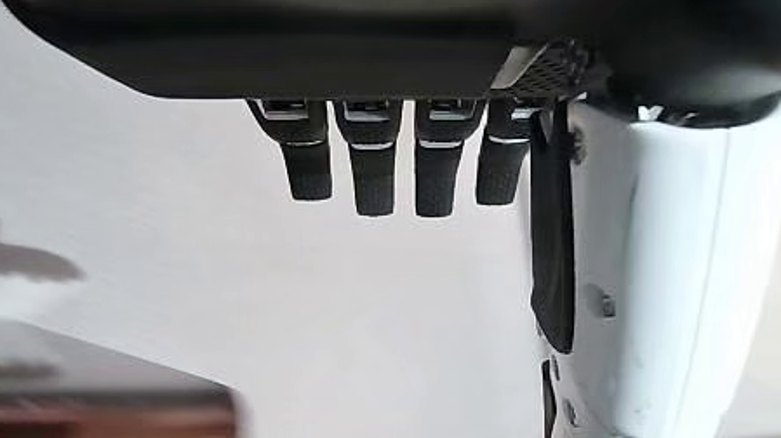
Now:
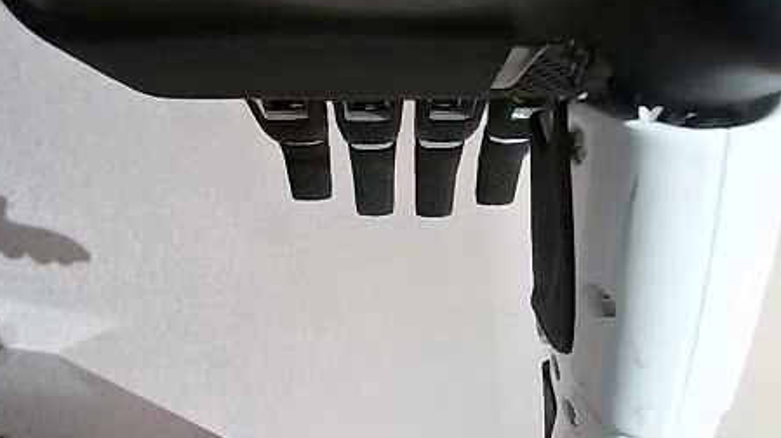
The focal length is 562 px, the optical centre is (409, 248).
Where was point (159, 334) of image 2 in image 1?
[133, 295]
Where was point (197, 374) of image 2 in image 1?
[178, 335]
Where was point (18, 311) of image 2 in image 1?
out of view
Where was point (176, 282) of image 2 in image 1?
[146, 240]
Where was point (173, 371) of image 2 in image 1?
[152, 332]
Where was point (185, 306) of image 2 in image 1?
[158, 265]
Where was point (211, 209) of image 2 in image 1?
[175, 162]
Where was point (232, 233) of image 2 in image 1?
[200, 187]
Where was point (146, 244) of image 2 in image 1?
[109, 201]
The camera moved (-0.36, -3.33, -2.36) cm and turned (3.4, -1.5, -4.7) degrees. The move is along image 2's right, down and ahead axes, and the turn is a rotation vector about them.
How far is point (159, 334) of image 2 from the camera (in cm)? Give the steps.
In image 1: (133, 295)
Lens distortion: small
Without the rotation = (133, 295) rotated by (-3.4, 1.5, 4.7) degrees = (145, 306)
Disparity in y = 306 − 334 = -28 px
Pixels from centre = 306 − 248 = 58 px
Depth = (focal length × move down − pixels from centre × move ahead) ÷ disparity = (562 × (-3.33) − 58 × (-2.36)) ÷ (-28) = (-1871.46 − (-136.88)) ÷ (-28) = -1734.58 ÷ (-28) = 61.9 cm
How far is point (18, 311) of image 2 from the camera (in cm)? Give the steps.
In image 1: out of view, so can't triangulate
Depth ≈ 52.2 cm
